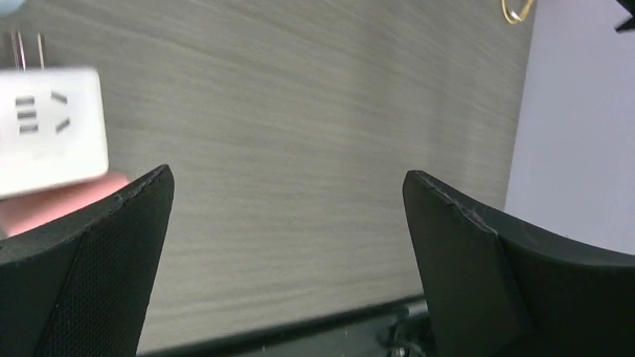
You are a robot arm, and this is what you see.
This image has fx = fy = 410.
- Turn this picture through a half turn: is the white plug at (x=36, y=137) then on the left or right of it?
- Right.
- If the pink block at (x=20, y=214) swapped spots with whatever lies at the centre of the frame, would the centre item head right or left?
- Left.
